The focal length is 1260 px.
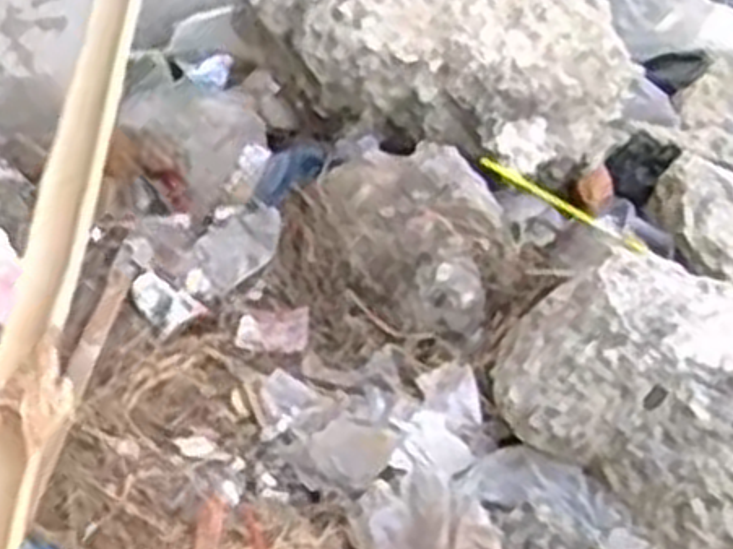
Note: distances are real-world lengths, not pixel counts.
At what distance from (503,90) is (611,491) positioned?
483mm

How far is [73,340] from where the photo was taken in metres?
1.271

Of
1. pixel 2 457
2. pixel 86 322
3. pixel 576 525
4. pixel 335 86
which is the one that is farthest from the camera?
pixel 335 86

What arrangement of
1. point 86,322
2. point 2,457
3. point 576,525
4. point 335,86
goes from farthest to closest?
point 335,86, point 86,322, point 576,525, point 2,457

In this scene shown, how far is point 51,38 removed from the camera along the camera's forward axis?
154.6cm

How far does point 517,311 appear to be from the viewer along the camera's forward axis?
132.4 cm

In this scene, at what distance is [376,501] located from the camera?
1142 millimetres

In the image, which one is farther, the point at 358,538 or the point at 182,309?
the point at 182,309

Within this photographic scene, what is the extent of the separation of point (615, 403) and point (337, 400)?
0.913 feet

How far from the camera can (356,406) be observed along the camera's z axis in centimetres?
124.5

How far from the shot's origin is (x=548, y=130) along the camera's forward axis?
140.7 centimetres

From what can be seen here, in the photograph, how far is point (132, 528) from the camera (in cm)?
108.9

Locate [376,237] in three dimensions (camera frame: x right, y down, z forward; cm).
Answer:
(1.0, -3.9, 133.2)

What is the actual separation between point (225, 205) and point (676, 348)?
605mm

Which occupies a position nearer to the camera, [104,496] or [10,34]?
[104,496]

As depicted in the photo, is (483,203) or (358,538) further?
(483,203)

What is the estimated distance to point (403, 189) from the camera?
136.7 cm

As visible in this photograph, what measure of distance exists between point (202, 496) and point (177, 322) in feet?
0.800

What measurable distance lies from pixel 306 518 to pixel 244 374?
0.189 metres

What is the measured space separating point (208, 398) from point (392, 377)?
0.187m

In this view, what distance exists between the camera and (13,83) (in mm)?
1544

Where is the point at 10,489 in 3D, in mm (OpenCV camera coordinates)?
(-83, 50, 291)

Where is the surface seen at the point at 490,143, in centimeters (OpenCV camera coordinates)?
(13.8, -14.6, 142.0)
